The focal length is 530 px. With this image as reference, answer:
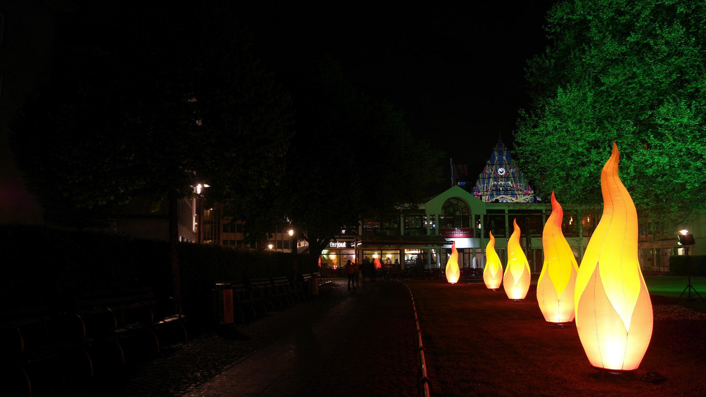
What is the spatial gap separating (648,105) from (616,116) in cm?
92

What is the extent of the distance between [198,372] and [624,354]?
528 cm

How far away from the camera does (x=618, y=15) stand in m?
16.9

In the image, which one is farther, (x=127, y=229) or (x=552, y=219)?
(x=127, y=229)

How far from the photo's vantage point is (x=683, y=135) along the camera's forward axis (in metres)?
14.4

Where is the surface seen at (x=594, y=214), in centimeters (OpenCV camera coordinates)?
(963, 64, 2103)

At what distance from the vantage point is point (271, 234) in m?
21.2

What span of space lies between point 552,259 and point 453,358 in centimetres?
480

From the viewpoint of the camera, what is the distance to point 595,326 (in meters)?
6.42

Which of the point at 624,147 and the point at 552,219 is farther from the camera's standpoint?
the point at 624,147

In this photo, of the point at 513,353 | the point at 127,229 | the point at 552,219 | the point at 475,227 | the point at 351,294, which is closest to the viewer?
the point at 513,353

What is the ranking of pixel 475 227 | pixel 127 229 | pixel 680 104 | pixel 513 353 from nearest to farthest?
1. pixel 513 353
2. pixel 680 104
3. pixel 127 229
4. pixel 475 227

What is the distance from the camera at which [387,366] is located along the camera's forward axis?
23.9 feet

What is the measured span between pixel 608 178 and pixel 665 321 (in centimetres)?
559

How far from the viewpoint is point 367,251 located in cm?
5553

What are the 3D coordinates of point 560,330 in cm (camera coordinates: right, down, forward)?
(406, 259, 1032)

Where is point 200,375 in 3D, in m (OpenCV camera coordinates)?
(-1.93, 2.24, 6.68)

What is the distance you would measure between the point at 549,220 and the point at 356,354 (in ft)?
18.7

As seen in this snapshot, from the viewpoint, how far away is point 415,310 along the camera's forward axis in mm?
13805

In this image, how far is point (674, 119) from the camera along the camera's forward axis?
14039 millimetres

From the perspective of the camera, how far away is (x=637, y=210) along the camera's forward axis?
17422mm

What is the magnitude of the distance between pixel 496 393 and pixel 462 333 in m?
4.41

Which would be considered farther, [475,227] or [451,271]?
[475,227]
